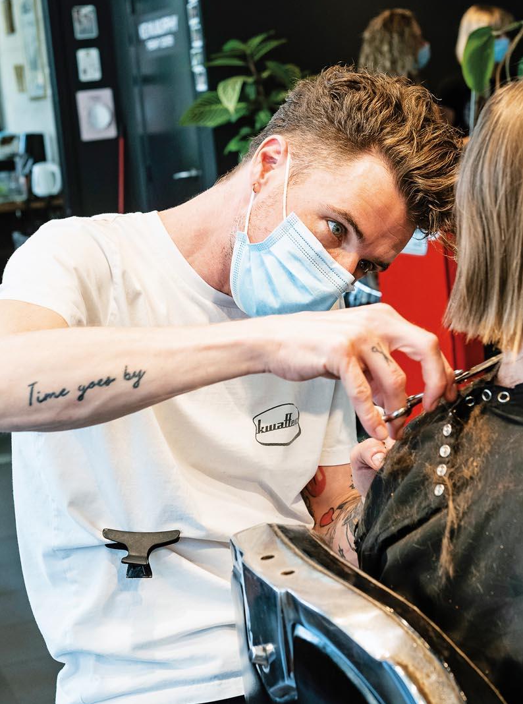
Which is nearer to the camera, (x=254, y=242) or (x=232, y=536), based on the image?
(x=232, y=536)

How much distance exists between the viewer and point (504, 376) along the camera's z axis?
1.14m

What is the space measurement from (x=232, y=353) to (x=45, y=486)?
49cm

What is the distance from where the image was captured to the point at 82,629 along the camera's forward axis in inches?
55.7

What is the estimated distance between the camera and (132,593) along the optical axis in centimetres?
142

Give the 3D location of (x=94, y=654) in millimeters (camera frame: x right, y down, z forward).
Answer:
(-225, 407, 1413)

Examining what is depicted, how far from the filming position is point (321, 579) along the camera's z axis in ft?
3.13

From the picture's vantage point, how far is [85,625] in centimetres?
141

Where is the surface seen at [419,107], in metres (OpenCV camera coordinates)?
(0.24, -0.37, 1.57)

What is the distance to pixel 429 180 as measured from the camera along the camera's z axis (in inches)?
60.0

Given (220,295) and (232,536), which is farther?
(220,295)

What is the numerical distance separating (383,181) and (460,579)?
0.65 metres

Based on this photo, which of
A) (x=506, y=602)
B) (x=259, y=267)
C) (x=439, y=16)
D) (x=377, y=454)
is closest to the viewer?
(x=506, y=602)

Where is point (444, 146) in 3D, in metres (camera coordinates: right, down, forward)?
(0.28, -0.31, 1.55)

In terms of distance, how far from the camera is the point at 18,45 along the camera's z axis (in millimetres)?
10182

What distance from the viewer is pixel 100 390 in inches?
43.7

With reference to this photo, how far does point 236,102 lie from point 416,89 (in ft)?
13.4

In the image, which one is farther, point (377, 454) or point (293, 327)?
point (377, 454)

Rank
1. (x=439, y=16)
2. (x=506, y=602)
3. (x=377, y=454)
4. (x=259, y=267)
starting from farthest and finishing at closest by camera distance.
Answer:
(x=439, y=16) > (x=259, y=267) > (x=377, y=454) > (x=506, y=602)

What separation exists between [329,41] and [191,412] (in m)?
5.21

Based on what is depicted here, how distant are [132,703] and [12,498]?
3705mm

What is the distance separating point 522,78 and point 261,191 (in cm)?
54

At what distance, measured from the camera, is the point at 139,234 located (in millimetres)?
1566
